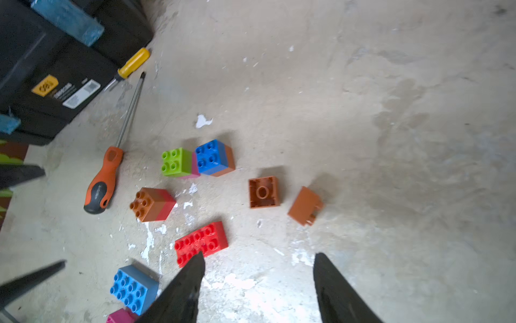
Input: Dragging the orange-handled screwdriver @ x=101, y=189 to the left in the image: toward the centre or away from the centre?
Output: Away from the centre.
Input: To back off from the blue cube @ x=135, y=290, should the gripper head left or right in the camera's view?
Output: Right.
